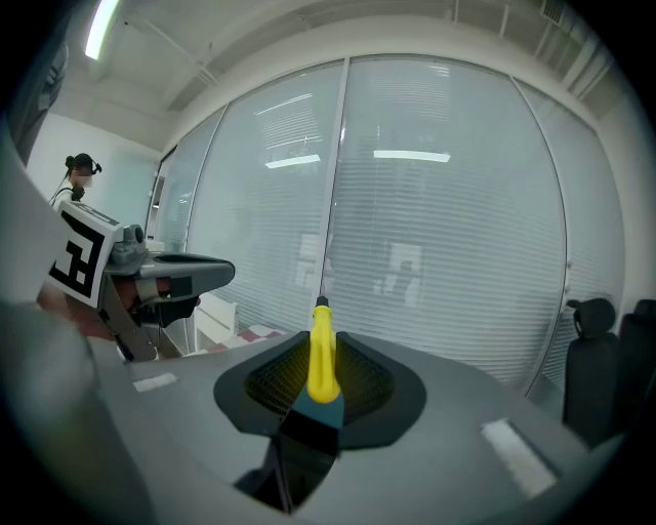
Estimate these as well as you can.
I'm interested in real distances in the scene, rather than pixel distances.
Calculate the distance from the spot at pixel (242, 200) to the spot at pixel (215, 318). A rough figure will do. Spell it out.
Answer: fifty-seven centimetres
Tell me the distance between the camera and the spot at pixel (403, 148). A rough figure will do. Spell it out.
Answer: forty-six centimetres
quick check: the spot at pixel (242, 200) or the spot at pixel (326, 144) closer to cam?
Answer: the spot at pixel (326, 144)
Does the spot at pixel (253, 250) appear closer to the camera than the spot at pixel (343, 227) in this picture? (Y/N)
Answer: N
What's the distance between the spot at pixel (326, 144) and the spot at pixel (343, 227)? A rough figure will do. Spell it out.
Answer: thirty-seven centimetres
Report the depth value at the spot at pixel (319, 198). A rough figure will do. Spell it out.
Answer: fifty-six centimetres
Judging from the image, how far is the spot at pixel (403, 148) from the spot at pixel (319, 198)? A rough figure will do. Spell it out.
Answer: thirty-seven centimetres
